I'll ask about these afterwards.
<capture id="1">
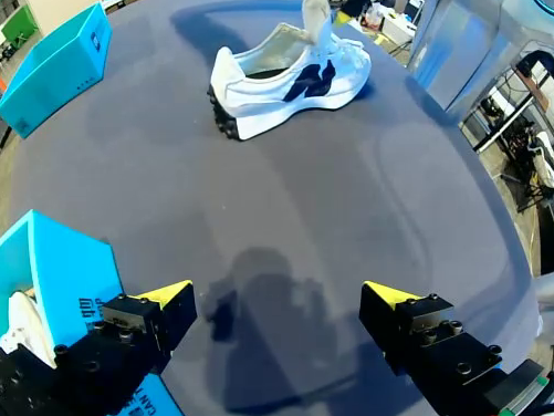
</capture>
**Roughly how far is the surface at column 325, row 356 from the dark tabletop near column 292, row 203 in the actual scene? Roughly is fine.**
8 inches

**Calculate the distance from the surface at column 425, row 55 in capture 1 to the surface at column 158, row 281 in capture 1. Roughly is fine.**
35 inches

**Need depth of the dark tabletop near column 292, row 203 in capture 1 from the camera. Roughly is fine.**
11 inches

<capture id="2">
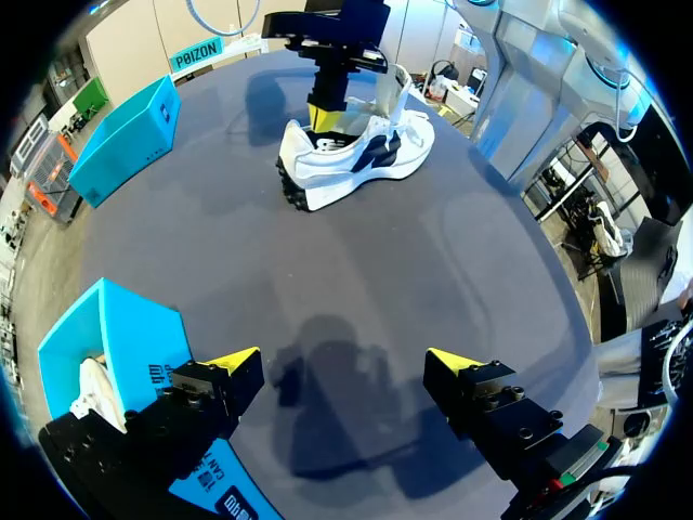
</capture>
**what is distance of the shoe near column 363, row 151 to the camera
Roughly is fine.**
11 inches

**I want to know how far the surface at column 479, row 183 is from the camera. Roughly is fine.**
14 inches

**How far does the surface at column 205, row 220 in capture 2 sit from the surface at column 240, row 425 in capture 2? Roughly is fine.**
12 inches

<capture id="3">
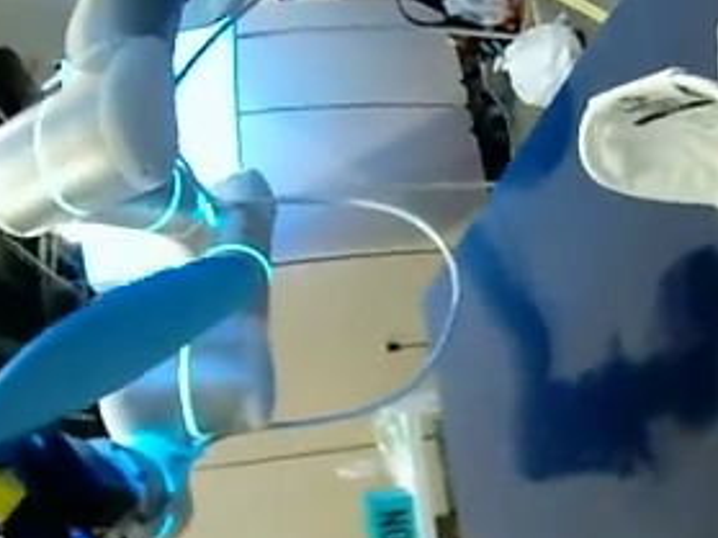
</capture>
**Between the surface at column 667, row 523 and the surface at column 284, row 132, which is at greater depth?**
the surface at column 284, row 132

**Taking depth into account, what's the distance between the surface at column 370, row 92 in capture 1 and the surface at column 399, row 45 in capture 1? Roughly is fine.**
88 inches

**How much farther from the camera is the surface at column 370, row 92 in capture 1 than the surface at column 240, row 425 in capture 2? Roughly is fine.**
6 inches

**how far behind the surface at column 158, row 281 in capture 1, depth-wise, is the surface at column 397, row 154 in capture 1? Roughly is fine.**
3 inches

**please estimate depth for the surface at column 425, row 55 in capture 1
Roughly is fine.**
21 inches

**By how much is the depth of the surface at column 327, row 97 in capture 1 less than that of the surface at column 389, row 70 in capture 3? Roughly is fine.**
94 inches

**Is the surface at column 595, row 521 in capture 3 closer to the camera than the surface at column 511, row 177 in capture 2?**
yes

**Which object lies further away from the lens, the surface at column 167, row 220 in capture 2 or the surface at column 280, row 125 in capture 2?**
the surface at column 280, row 125 in capture 2

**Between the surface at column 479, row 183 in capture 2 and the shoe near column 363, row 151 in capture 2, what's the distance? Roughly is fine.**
10 inches

